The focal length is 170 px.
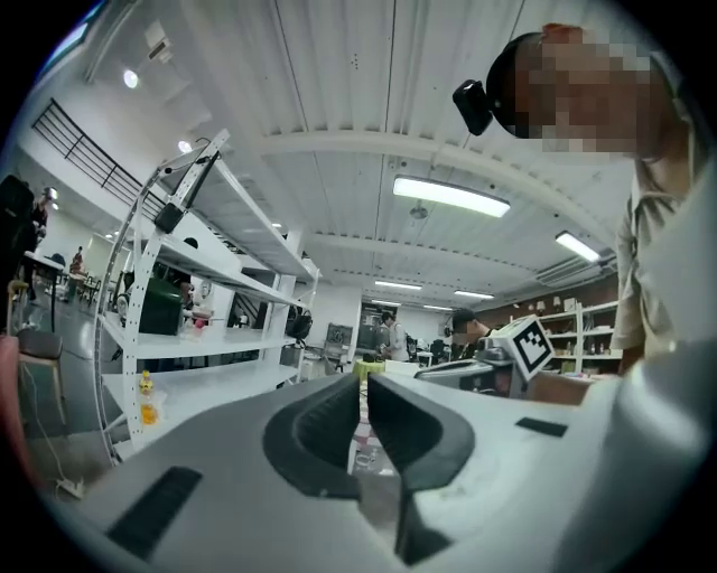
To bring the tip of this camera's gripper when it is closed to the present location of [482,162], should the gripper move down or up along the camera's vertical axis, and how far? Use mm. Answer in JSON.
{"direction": "up", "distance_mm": 1185}

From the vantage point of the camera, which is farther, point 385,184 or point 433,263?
point 433,263

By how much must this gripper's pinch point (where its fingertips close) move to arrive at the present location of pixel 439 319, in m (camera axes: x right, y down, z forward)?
(3.061, 1.156, 6.021)

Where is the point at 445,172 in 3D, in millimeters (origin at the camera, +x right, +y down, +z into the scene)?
(894, -1221, 1465)

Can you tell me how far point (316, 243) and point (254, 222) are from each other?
2.24 m

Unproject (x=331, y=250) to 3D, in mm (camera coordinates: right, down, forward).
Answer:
(-676, -884, 3798)

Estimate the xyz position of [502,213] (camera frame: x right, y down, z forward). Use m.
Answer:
(1.452, -0.772, 1.341)

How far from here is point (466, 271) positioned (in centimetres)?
370.5

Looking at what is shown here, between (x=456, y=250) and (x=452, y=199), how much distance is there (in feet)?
5.93

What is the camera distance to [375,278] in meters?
5.04

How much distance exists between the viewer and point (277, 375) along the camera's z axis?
160.0 cm

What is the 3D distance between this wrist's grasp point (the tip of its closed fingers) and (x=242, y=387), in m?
1.50

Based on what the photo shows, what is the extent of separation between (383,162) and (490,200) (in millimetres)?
1130

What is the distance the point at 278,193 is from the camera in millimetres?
1827

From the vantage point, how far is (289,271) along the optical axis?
217.8 cm

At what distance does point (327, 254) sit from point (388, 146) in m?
3.08

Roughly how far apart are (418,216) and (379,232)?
1202 mm

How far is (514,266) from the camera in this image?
9.670 ft

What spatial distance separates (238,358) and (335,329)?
11.256 ft

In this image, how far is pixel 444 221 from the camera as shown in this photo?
2.23m

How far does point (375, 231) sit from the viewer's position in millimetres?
2832

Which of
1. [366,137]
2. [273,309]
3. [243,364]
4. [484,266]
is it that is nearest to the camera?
[366,137]

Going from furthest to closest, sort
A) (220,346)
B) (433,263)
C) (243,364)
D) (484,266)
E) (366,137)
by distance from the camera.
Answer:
(433,263), (484,266), (243,364), (366,137), (220,346)

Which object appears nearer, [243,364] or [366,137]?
[366,137]

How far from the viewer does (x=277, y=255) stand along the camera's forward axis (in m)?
1.65

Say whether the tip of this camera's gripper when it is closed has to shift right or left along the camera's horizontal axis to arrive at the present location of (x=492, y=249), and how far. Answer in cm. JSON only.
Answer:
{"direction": "right", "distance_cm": 242.3}

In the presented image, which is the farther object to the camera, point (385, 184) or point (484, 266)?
point (484, 266)
